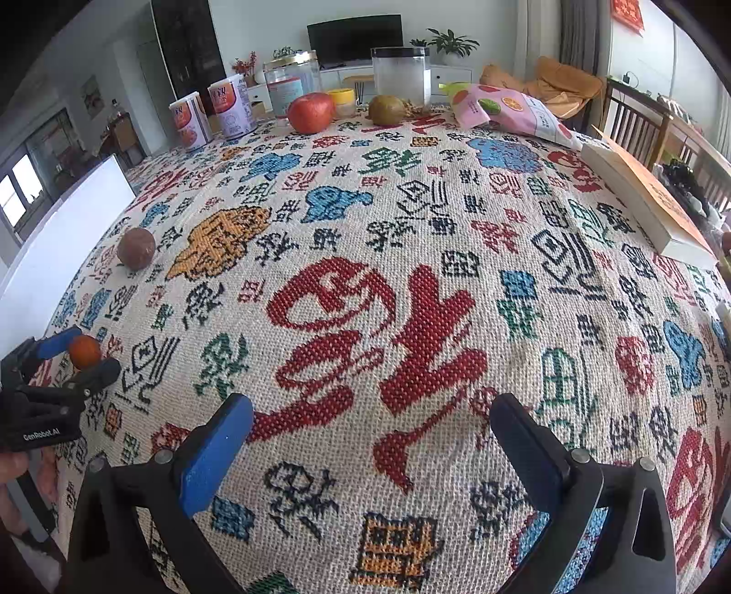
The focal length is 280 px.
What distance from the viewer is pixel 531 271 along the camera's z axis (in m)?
0.156

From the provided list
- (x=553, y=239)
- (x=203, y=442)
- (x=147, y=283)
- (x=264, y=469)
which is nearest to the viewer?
(x=203, y=442)

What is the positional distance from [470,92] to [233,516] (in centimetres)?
47.7

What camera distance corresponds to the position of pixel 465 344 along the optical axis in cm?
13.3

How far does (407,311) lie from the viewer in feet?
0.481

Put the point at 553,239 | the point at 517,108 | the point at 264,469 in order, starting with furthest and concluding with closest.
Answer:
the point at 517,108, the point at 553,239, the point at 264,469

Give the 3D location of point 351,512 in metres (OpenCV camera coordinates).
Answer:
(-0.008, 0.081, 0.094)

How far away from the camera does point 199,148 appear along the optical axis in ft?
1.333

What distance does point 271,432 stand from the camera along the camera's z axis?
0.117 m

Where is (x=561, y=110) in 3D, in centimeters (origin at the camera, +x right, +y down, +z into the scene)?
(109.2, -115.9, 99.1)

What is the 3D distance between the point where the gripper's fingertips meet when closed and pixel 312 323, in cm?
4.9

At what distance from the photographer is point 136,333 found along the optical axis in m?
0.159

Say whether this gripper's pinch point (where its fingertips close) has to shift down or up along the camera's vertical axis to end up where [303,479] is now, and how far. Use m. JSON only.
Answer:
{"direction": "down", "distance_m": 0.034}

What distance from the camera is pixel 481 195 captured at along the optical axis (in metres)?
0.205

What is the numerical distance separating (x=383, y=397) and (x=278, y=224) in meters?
0.158

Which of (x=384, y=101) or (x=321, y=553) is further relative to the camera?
(x=384, y=101)

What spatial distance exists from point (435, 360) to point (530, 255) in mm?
101

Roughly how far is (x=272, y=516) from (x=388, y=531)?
0.050m

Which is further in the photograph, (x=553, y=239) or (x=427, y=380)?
(x=553, y=239)

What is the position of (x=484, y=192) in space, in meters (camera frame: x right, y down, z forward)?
(0.096, -0.103, 0.207)

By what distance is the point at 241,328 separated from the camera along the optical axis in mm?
150

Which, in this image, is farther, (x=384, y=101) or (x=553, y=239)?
(x=384, y=101)

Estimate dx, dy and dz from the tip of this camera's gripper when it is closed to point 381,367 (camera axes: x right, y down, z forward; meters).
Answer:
(0.005, -0.011, 0.002)

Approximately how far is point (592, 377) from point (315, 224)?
0.206 metres

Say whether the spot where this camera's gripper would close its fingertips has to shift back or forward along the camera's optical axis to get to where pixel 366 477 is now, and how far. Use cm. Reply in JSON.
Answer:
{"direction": "back", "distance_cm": 2.6}

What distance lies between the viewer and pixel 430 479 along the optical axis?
0.099 meters

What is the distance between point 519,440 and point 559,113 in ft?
6.012
